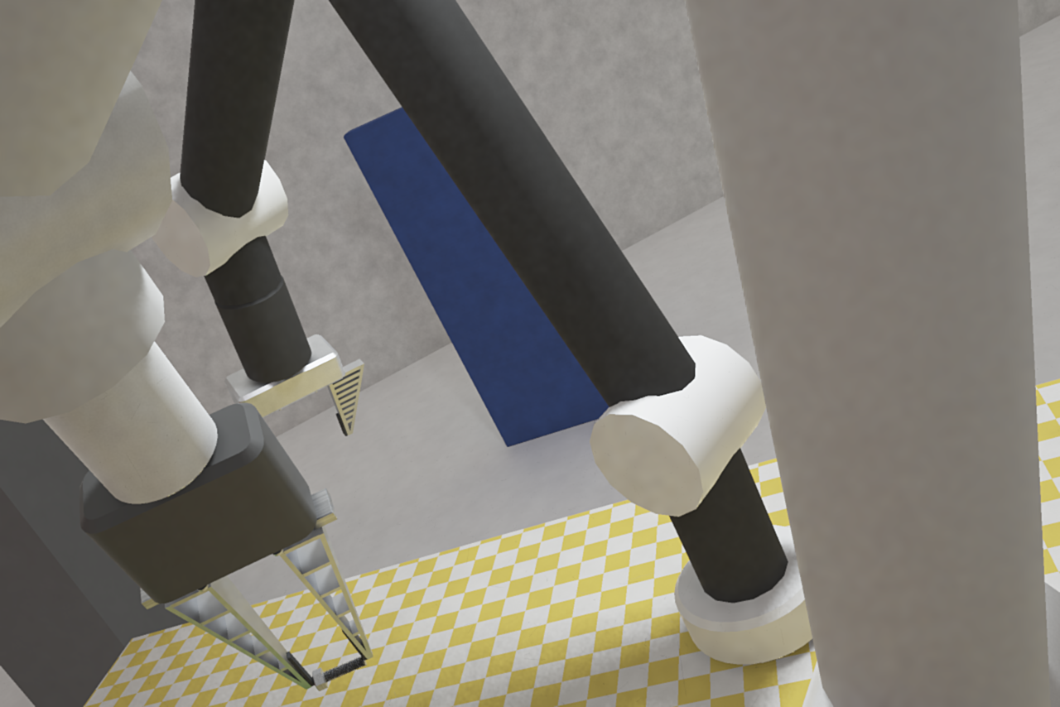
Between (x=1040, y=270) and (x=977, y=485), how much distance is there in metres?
2.229

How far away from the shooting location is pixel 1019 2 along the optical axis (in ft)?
12.056

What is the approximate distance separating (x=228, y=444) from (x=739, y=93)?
0.252 m

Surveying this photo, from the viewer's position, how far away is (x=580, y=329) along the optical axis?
54.5 centimetres

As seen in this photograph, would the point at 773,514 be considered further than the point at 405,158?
No

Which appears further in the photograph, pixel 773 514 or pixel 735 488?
pixel 773 514

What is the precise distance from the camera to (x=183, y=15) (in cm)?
297.5

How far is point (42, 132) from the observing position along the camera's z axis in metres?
0.255

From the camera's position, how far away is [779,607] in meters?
0.584

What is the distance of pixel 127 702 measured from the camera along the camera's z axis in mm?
885

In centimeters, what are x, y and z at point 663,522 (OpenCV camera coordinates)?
(10.5, 13.3, 77.0)

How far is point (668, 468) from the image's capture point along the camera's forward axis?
0.547 metres

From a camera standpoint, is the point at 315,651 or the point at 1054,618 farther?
the point at 315,651

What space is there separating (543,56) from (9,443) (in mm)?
2058

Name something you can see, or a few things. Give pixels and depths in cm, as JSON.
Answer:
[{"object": "bolt", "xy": [334, 672], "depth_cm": 50.5}]

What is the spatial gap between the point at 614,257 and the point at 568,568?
319 millimetres

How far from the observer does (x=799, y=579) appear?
1.956 ft

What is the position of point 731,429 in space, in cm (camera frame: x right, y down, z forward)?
(11.4, 4.3, 55.7)
